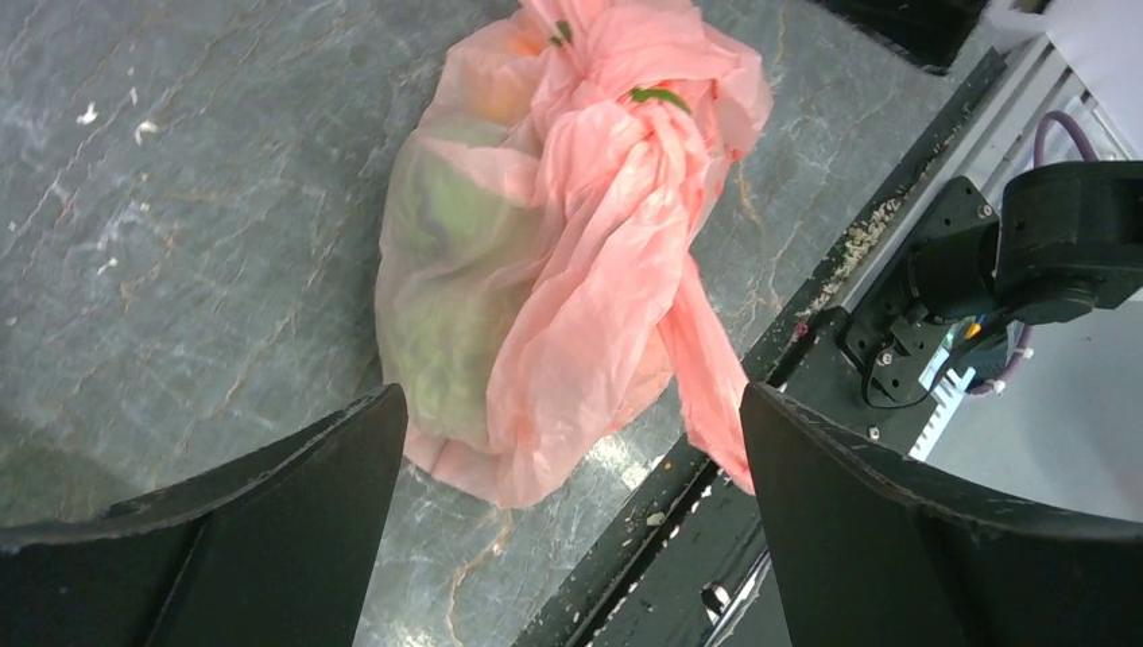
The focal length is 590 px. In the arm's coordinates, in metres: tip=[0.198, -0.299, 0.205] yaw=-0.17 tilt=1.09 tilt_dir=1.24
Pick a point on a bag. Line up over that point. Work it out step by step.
Bag: pixel (597, 113)
Spot straight below the gripper: (501, 412)
Offset right in the image ≈ 0.025 m
Offset up in the image ≈ 0.113 m
Image right, in the arm's axes = (cos(yaw), sin(yaw)) = (cos(-0.17), sin(-0.17)) = (0.986, -0.169)
Image up, in the arm's axes = (-sin(yaw), cos(yaw)) = (0.169, 0.986)
Move = offset right · image right + offset up · image up = 0.025 · (0.986, -0.169) + 0.113 · (0.169, 0.986) = (0.044, 0.107) m
Target = tip + move = (0.198, -0.299) + (0.044, 0.107) = (0.242, -0.192) m
Length of the move = √(0.044² + 0.107²) = 0.116 m
Lined up before moving (within 0.02 m)? 0.116 ≥ 0.02, so no
